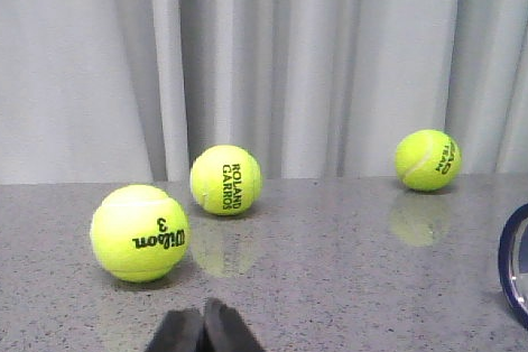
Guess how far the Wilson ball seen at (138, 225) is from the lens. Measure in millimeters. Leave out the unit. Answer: 362
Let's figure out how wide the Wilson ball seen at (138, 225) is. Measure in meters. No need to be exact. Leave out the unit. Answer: 0.07
